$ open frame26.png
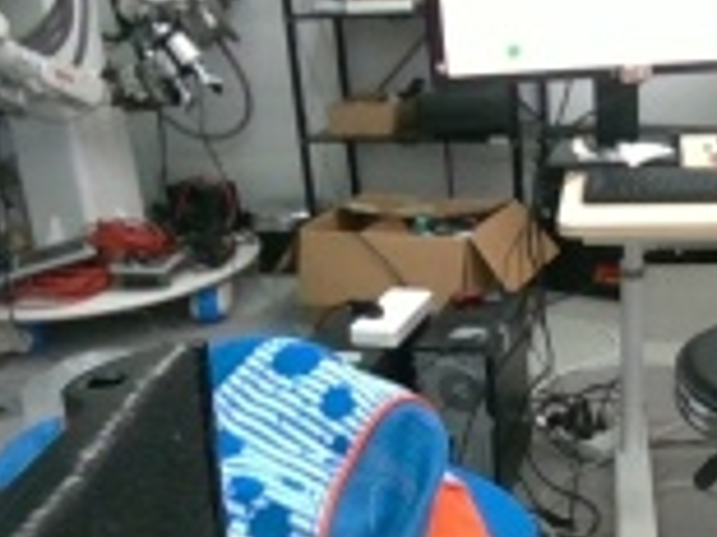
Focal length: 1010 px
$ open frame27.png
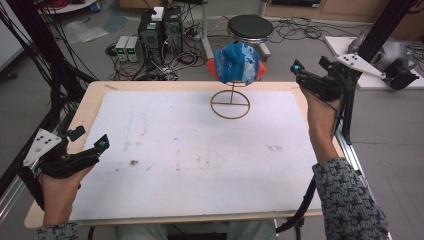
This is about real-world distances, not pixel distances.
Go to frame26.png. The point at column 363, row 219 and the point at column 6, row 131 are 1.1 m apart.
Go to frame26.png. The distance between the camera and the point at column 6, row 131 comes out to 3.1 m.
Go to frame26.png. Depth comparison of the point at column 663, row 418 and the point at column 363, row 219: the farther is the point at column 363, row 219.
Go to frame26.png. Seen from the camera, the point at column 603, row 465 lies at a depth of 2.0 m.
